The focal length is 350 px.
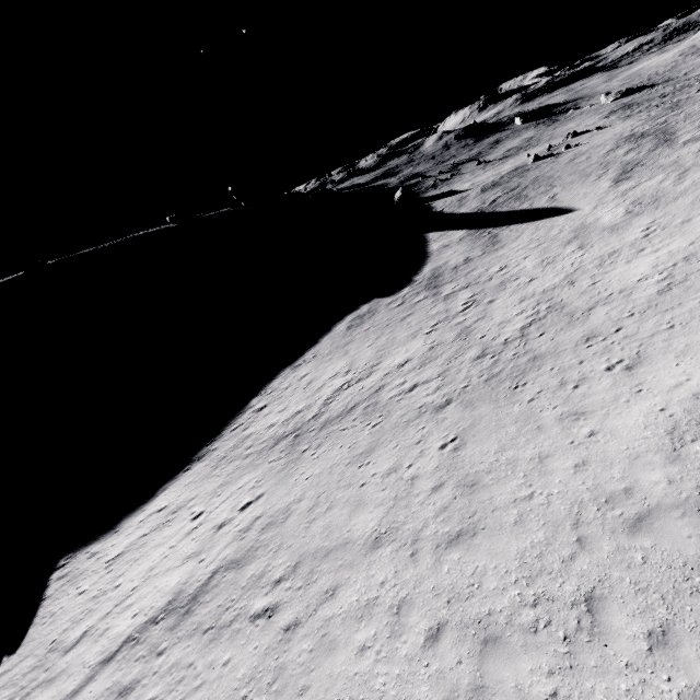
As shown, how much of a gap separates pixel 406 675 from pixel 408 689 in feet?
0.80

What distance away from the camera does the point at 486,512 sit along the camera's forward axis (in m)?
9.82

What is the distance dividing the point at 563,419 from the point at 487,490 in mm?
3662

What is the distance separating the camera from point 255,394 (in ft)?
91.6

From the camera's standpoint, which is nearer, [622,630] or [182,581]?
[622,630]

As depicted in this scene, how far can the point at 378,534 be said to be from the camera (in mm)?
10961

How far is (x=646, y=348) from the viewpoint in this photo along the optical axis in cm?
1264

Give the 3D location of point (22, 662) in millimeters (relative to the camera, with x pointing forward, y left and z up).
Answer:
(14305, 13388, -12762)

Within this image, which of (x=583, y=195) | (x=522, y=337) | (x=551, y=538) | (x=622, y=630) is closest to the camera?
(x=622, y=630)

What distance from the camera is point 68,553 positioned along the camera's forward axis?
2002 centimetres

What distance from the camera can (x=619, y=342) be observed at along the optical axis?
13.6 meters

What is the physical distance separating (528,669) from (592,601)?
185 centimetres

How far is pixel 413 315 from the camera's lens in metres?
27.1

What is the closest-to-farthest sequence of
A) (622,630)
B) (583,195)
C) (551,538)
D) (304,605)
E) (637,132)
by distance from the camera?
(622,630), (551,538), (304,605), (583,195), (637,132)

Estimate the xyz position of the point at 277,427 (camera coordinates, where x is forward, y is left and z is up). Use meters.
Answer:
(21.72, 4.51, -4.78)

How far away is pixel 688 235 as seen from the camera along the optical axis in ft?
60.5

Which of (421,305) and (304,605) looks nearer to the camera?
(304,605)

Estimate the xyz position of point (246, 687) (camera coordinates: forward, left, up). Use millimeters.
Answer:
(8836, 2609, -8518)

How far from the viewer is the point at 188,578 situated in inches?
544

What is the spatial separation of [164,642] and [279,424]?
11523 millimetres

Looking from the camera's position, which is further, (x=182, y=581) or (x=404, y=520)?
(x=182, y=581)

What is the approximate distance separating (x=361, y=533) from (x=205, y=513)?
10.1m

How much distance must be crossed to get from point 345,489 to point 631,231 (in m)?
24.2
